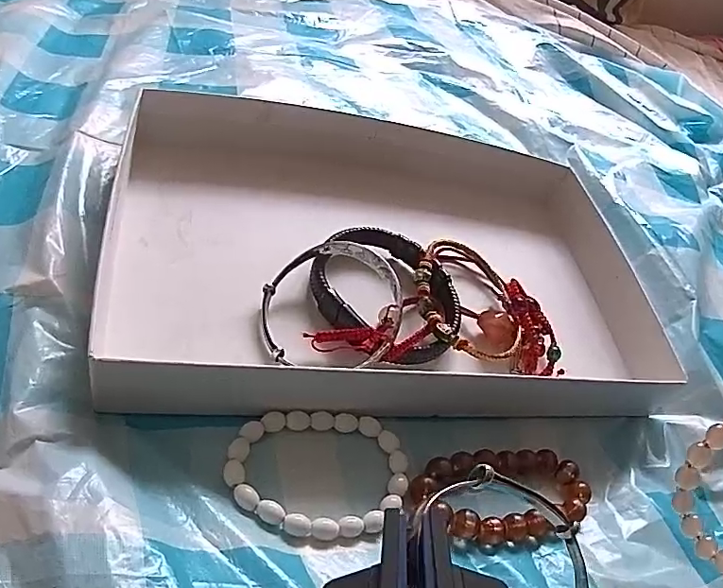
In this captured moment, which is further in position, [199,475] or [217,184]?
[217,184]

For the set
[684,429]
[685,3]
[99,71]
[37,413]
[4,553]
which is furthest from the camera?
[685,3]

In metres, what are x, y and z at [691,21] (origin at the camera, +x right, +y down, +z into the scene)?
(0.779, -0.706, 1.160)

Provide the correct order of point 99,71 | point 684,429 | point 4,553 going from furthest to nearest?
point 99,71 → point 684,429 → point 4,553

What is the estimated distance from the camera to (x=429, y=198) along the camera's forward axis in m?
0.372

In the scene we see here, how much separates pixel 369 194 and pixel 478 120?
0.200m

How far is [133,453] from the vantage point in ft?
0.645

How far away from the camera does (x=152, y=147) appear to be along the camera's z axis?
1.060ft

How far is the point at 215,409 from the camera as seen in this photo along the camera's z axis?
0.716ft

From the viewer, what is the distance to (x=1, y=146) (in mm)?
290

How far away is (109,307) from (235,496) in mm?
106

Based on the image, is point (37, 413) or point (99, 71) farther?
point (99, 71)

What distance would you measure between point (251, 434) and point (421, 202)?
20.1 centimetres

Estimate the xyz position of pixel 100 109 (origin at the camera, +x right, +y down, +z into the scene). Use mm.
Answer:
(-165, -122, 335)

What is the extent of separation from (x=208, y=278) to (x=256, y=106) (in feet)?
0.399

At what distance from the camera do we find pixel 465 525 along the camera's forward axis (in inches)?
8.33

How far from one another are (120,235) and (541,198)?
0.288 metres

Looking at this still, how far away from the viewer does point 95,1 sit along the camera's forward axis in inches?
19.99

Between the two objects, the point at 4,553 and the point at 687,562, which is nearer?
the point at 4,553

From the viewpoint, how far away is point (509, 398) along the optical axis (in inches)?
10.03

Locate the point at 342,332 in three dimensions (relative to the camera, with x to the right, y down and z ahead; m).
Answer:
(-0.008, 0.017, 0.262)

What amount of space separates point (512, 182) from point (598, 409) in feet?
0.601

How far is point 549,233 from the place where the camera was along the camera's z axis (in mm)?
397
